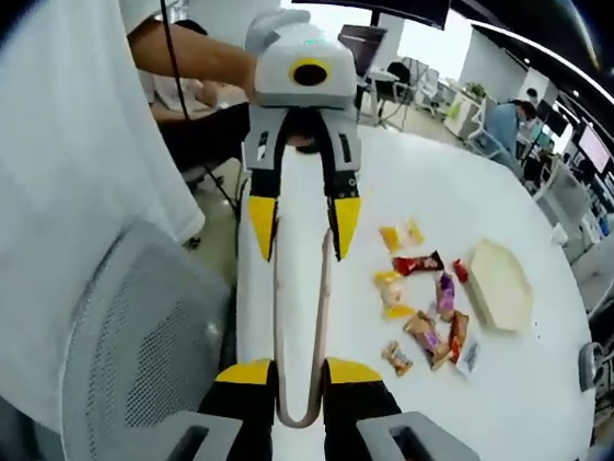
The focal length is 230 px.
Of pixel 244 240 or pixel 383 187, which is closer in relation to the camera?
pixel 244 240

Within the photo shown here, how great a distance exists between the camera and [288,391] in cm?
21.8

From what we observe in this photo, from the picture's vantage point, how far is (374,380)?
0.239 feet

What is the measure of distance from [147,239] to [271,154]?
0.14 m

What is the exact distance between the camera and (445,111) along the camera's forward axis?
10.411 ft

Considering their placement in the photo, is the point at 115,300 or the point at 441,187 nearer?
the point at 115,300

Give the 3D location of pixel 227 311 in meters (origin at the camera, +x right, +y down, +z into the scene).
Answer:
(-0.104, 0.104, 0.275)

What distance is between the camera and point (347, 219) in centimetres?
17.4

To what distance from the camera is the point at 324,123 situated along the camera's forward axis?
0.586 ft

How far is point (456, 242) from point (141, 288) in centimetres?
51.5

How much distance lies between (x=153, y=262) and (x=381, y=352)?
28.4cm

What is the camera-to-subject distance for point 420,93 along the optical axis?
3324 mm

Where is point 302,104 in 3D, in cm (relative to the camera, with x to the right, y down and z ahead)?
(-0.3, -10.5, 17.2)

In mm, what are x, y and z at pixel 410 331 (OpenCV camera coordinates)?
(145, 135, 274)

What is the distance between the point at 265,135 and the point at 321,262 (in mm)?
209

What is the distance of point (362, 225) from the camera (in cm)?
39.4

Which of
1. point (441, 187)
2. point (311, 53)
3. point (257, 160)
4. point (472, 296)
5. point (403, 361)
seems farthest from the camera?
point (441, 187)

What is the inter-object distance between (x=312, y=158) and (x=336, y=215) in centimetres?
36.8

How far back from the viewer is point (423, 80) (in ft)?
10.34

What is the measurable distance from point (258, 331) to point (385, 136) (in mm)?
651

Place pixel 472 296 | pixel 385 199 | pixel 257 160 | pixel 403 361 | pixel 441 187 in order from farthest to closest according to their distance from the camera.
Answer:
pixel 441 187 → pixel 385 199 → pixel 472 296 → pixel 403 361 → pixel 257 160

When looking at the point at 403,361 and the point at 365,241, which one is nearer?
the point at 403,361

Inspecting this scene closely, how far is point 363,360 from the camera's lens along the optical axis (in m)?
0.25
